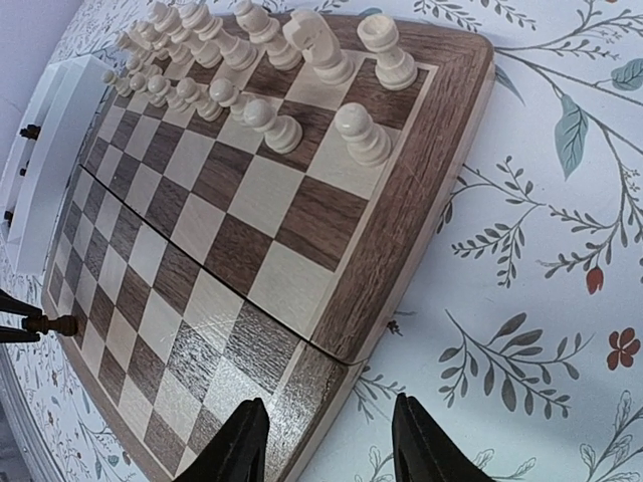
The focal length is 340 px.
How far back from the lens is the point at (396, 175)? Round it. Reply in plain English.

Relative to the camera, the point at (396, 175) sits at a depth of 12 centimetres.

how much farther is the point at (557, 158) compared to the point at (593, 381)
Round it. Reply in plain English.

The additional distance from the camera to the point at (557, 158), beyond the point at (593, 381), is 2 centimetres.

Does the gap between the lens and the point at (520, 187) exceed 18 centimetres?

No.

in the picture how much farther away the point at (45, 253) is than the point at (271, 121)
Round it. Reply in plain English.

In this image, the point at (45, 253) is behind the point at (271, 121) by roughly 18 centimetres.

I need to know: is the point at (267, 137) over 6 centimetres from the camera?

Yes.

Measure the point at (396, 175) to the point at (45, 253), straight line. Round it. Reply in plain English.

The vector from the point at (396, 175) to the point at (45, 253) has a length of 40 centimetres.

